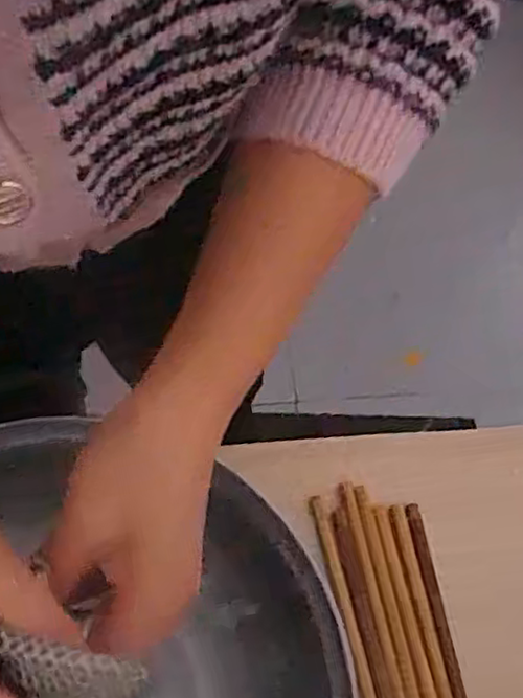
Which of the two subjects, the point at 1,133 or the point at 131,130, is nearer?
the point at 1,133

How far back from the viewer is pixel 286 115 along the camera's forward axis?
27.2 cm

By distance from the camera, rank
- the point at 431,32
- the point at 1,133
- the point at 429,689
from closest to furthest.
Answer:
the point at 1,133
the point at 431,32
the point at 429,689

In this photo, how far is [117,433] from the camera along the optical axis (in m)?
0.251

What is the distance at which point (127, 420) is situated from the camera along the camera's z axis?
9.96 inches

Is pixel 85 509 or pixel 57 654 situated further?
pixel 85 509

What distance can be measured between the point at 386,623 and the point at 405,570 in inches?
1.25

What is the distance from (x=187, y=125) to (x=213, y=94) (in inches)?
0.59

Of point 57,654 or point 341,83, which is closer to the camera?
point 57,654

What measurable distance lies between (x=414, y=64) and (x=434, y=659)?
29.2cm

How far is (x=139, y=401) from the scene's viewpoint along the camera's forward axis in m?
0.255

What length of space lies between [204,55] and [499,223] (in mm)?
1762

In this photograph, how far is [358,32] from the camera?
26.5 cm

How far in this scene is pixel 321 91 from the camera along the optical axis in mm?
268

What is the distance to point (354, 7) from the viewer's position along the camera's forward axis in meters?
0.264

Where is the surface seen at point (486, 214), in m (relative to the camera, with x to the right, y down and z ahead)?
(0.546, -0.318, 1.886)

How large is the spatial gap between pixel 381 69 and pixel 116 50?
0.336 feet

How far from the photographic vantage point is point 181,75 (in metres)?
0.230

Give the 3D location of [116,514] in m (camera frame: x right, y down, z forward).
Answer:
(-0.051, 0.059, 0.244)

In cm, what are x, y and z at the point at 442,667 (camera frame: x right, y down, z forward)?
(9.9, 17.4, 37.9)

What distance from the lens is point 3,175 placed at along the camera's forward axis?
0.735ft

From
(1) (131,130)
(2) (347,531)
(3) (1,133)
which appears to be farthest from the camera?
(2) (347,531)

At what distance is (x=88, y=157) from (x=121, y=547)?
0.427 feet
